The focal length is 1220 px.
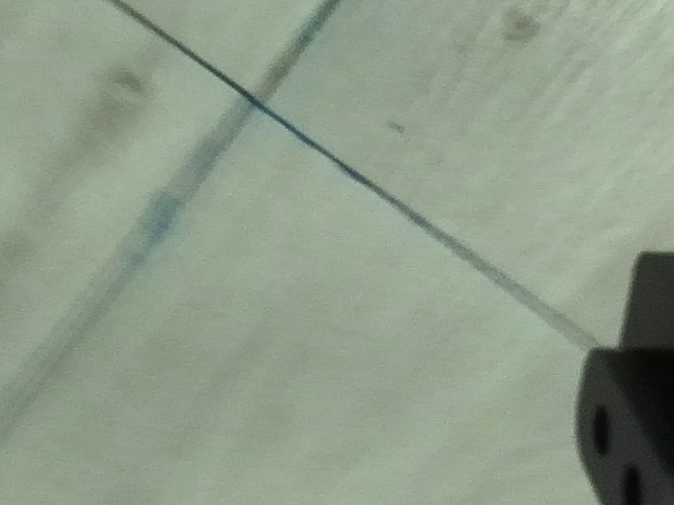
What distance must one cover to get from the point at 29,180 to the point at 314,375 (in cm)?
8.9

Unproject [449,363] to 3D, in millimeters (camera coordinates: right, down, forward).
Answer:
(29, 29, 321)

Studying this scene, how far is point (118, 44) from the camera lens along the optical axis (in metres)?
0.280

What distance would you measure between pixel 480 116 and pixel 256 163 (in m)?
0.054

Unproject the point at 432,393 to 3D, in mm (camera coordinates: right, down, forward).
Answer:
(25, 38, 323)

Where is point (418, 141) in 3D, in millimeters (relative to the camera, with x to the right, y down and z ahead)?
(19, -26, 298)

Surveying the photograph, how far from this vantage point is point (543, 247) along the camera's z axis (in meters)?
0.313

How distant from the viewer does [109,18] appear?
277 millimetres

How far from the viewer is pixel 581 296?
1.048 ft

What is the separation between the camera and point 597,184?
30.9 cm

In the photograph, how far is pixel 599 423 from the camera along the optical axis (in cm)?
14.3

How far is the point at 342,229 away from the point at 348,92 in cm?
3.4

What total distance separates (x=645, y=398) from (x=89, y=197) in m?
0.182

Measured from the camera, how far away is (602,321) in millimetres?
323

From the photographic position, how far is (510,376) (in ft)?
1.066

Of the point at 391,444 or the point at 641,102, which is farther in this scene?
the point at 391,444

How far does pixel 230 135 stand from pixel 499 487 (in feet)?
0.410

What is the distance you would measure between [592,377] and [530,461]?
0.641 ft

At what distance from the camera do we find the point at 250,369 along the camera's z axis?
0.313m
